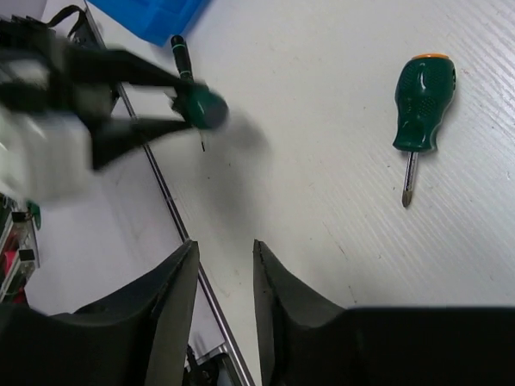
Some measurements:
Give the horizontal offset in the image from the fingertips to the slim dark screwdriver seen at [179, 50]. Give it in mm.
Left 68 mm
Estimate depth: the slim dark screwdriver seen at [179, 50]. Give it in mm.
About 399 mm
